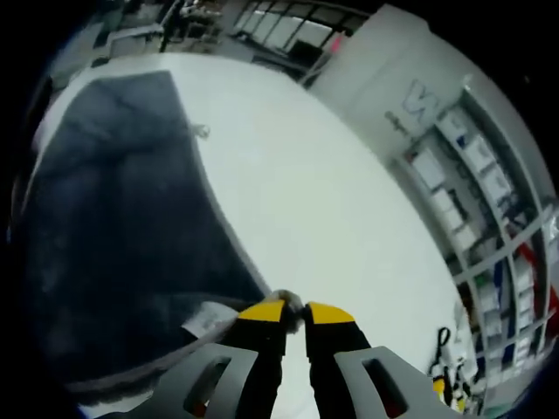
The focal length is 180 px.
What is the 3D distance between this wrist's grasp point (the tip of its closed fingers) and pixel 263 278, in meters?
0.08

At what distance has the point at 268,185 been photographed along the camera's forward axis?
28.6cm

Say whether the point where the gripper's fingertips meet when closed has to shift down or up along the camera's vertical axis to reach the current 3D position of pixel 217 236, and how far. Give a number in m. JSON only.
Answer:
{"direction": "up", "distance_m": 0.035}

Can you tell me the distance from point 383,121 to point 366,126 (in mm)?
252

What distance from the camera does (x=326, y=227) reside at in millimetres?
301

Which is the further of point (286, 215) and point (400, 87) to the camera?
point (400, 87)

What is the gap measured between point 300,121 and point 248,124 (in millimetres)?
216

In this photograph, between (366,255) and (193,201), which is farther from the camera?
(366,255)

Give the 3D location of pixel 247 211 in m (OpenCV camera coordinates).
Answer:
(-0.057, -0.009, 0.238)

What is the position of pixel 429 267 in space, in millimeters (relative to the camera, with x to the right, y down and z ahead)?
(442, 158, 462)

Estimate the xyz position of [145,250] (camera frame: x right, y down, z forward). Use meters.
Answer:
(-0.143, 0.032, 0.138)

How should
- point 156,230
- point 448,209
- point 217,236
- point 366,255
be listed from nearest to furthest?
point 156,230
point 217,236
point 366,255
point 448,209

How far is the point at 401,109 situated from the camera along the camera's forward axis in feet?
5.76

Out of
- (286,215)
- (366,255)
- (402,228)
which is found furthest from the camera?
(402,228)

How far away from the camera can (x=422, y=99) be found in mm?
1509

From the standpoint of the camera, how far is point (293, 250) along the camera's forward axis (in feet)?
0.80

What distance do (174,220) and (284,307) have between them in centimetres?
15.2

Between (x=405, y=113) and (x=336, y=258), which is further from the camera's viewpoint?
(x=405, y=113)

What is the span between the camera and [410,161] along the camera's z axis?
64.51 inches

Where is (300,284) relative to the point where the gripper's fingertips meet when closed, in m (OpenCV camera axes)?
(0.000, 0.026, 0.091)

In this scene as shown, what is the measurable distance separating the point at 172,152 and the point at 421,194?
2.43 meters

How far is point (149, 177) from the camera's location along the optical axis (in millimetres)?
178

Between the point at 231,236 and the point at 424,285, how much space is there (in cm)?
49.7

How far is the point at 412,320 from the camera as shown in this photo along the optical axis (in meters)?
0.29

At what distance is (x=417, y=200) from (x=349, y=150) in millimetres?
1913

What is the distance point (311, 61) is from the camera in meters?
2.19

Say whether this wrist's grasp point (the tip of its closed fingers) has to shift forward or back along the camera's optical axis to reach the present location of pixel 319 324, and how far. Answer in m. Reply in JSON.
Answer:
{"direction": "back", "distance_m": 0.051}
